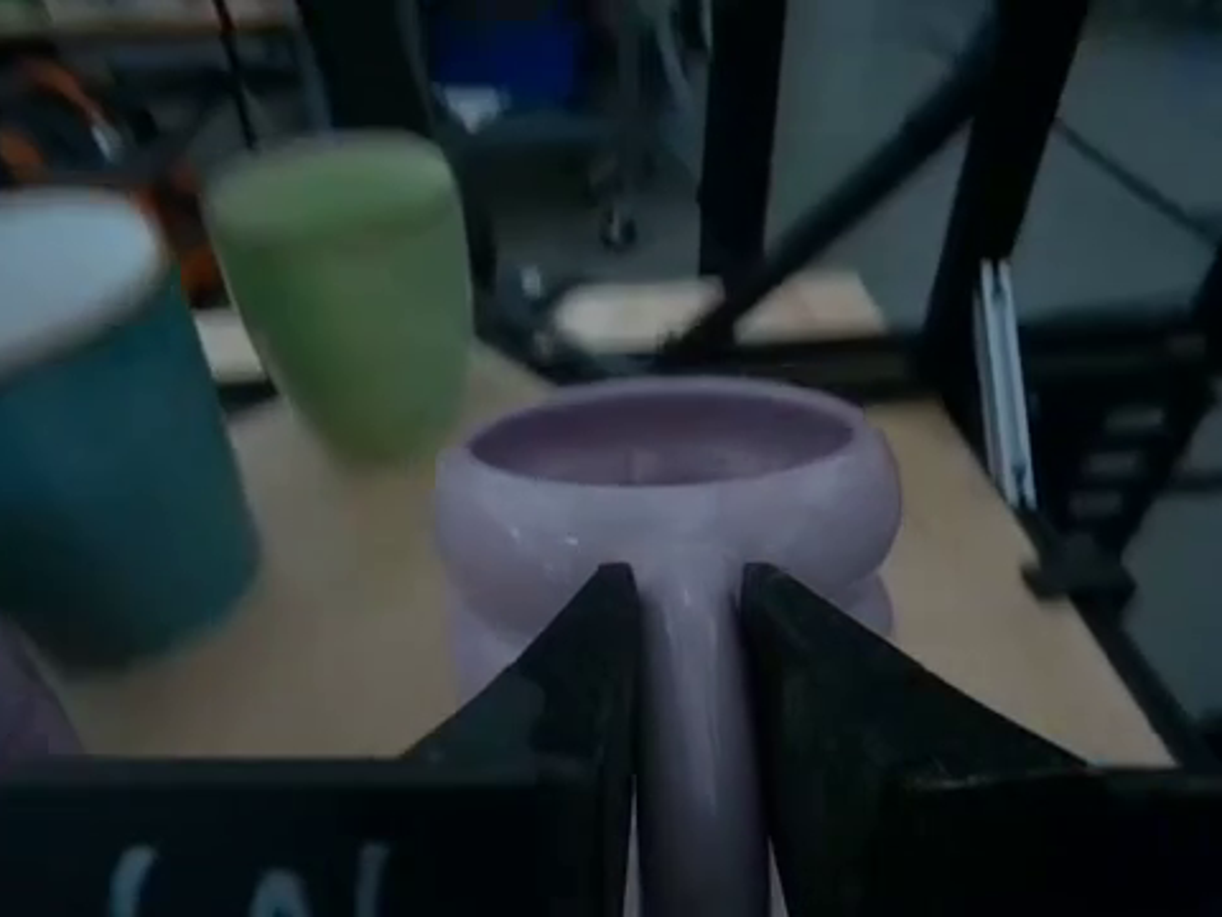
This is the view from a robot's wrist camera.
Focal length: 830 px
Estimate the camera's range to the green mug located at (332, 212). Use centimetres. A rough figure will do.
27 centimetres
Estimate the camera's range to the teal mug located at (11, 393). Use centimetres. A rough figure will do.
19 centimetres
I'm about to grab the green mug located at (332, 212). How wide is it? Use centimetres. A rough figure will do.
8 centimetres
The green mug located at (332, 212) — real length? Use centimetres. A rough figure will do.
12 centimetres
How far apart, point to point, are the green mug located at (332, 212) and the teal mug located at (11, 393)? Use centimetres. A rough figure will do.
12 centimetres
